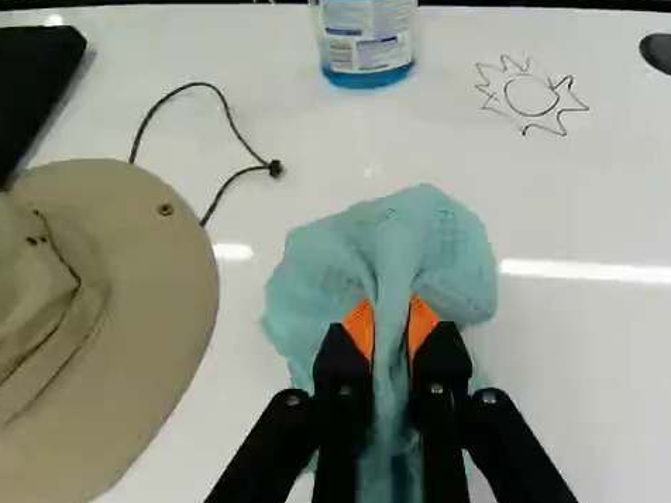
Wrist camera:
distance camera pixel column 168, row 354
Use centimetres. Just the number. 28.1
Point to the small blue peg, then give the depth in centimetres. Not in this picture.
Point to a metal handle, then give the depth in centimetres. Not found.
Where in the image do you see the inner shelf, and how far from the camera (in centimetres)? Not in view.
